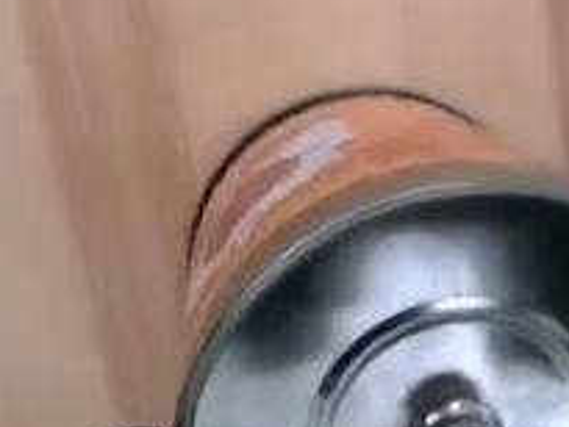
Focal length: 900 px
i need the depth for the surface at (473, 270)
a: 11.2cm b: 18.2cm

a: 11.2cm

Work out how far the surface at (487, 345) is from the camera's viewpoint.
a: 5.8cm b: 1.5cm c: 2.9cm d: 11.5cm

d: 11.5cm

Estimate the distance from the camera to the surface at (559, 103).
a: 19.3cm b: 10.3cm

a: 19.3cm

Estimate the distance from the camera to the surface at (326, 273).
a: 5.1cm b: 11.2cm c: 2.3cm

b: 11.2cm

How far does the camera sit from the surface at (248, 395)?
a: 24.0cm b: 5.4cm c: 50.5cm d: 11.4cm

d: 11.4cm

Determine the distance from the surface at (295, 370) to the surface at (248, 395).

0.7cm

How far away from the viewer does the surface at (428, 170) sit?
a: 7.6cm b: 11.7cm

b: 11.7cm

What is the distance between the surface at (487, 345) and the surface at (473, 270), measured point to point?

1.1cm

